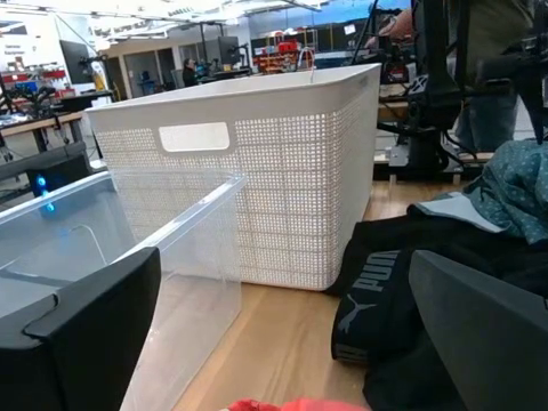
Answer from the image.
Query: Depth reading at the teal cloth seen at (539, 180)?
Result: 37.7 centimetres
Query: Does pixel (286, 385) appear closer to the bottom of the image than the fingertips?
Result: yes
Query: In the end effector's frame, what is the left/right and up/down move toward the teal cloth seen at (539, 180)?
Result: 28.3 centimetres to the right, 4.7 centimetres down
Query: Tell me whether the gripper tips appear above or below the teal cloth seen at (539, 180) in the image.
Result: below
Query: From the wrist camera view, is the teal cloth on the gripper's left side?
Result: no
